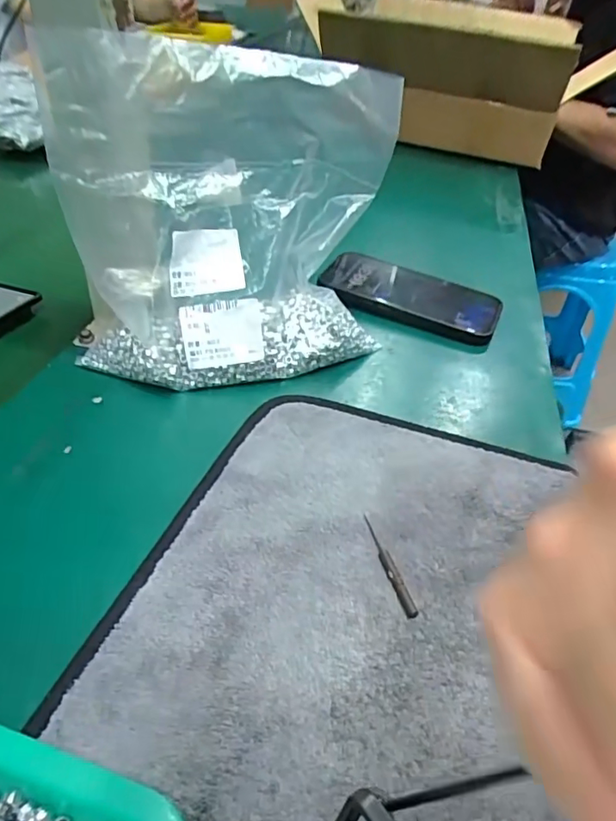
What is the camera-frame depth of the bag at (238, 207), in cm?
34.6
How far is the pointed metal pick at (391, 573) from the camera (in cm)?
27.7
